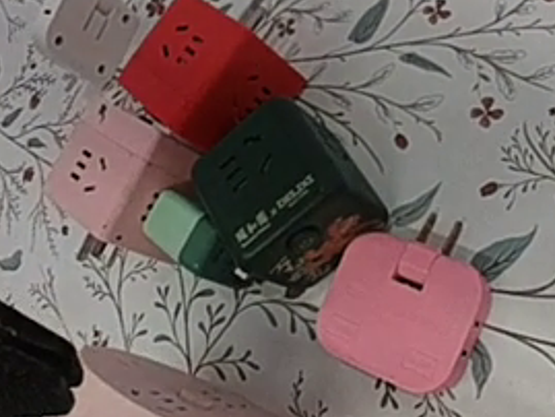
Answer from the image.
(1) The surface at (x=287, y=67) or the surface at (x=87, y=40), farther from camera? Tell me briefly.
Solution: The surface at (x=87, y=40) is farther.
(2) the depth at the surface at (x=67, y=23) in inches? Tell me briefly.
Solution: Estimated at 15.6 in.
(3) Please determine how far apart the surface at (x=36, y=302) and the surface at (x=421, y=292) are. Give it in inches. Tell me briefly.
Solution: It's about 9.9 in.
